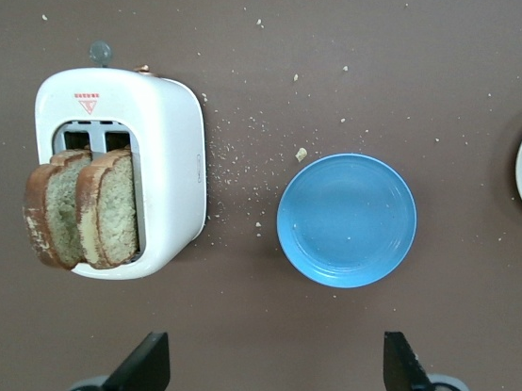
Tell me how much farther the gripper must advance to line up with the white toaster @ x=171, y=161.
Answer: 23.3 cm
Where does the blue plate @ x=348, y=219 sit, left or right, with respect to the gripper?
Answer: right
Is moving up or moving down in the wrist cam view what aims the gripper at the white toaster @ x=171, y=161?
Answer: up
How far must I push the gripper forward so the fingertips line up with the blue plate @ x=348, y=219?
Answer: 37.5 cm
